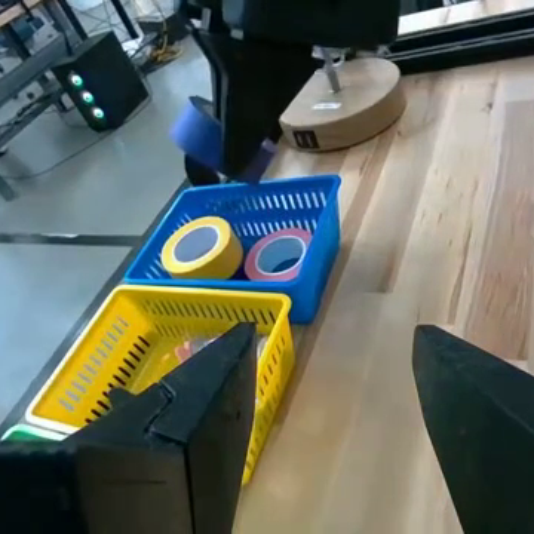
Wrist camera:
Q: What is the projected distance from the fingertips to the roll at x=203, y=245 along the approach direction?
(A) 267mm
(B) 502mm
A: (A)
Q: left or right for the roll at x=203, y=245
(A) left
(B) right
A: (A)
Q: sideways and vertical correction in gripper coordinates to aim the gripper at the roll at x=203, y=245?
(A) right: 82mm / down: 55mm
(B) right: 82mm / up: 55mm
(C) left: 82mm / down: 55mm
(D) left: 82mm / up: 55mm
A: (C)
